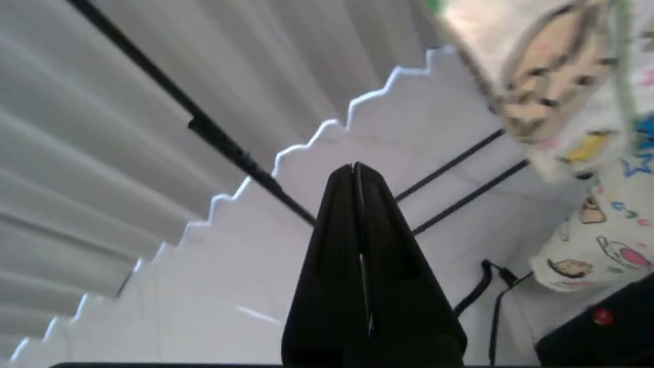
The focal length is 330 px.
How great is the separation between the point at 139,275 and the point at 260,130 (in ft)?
2.96

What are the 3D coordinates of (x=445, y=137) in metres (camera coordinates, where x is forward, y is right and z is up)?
(1.206, 0.441, 0.178)

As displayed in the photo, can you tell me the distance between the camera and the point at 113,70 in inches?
39.65

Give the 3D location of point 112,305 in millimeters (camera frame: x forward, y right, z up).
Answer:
(1532, -985, -555)

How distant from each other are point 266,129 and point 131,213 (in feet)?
2.14

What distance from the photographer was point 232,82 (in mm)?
1201

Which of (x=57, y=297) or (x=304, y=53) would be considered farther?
(x=57, y=297)

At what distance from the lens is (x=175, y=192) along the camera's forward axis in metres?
1.40

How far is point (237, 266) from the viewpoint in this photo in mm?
1335

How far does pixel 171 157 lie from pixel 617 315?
136.9 cm

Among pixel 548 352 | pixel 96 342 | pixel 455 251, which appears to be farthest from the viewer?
pixel 96 342

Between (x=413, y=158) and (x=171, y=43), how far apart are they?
35.43 inches

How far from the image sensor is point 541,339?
0.65m

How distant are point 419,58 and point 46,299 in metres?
1.97

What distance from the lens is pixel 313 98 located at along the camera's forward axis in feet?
4.49

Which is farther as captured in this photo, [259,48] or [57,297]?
[57,297]

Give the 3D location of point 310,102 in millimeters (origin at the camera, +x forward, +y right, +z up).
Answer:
(1386, -59, 349)

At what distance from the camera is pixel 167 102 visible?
45.07 inches

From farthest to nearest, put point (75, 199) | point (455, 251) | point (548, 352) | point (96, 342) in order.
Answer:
point (96, 342), point (75, 199), point (455, 251), point (548, 352)

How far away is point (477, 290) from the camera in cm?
92.3

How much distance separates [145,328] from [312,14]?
1403mm

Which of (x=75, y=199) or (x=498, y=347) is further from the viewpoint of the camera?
(x=75, y=199)

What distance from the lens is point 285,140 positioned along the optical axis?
4.839ft
